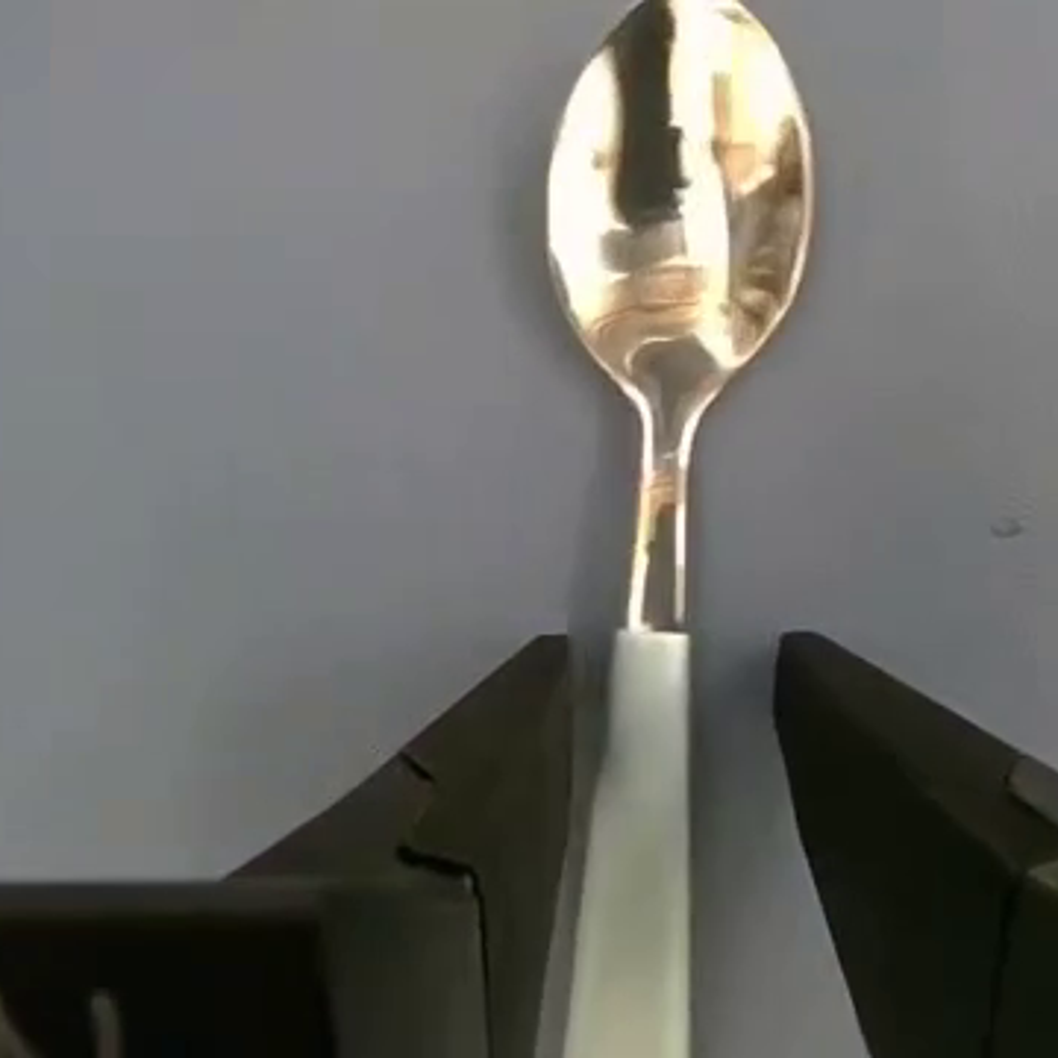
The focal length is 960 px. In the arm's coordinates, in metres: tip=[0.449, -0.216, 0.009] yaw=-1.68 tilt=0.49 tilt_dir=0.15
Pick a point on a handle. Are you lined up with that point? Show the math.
Handle: pixel (653, 762)
Where the gripper would land: (703, 692)
Gap right in the image ≈ -0.006 m
Gap up in the image ≈ -0.008 m
Image right, in the arm's axes = (cos(yaw), sin(yaw)) = (cos(-1.68), sin(-1.68)) = (-0.109, -0.994)
Image up, in the arm's axes = (-sin(yaw), cos(yaw)) = (0.994, -0.109)
Move = gap right · image right + gap up · image up = -0.006 · (-0.109, -0.994) + (-0.008) · (0.994, -0.109) = (-0.007, 0.007) m
Goal = tip + move = (0.449, -0.216) + (-0.007, 0.007) = (0.442, -0.209) m
Length of the move = √((-0.007)² + 0.007²) = 0.010 m
Lined up (within 0.02 m)? 0.010 < 0.02, so yes
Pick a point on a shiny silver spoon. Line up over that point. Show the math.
Shiny silver spoon: pixel (674, 210)
Where the gripper would land: (703, 692)
Gap right in the image ≈ -0.002 m
Gap up in the image ≈ 0.054 m
Image right, in the arm's axes = (cos(yaw), sin(yaw)) = (cos(-1.68), sin(-1.68)) = (-0.109, -0.994)
Image up, in the arm's axes = (-sin(yaw), cos(yaw)) = (0.994, -0.109)
Move = gap right · image right + gap up · image up = -0.002 · (-0.109, -0.994) + 0.054 · (0.994, -0.109) = (0.054, -0.004) m
Goal = tip + move = (0.449, -0.216) + (0.054, -0.004) = (0.503, -0.220) m
Length of the move = √(0.054² + (-0.004)²) = 0.054 m
Lined up before the move (within 0.02 m)? 0.054 ≥ 0.02, so no
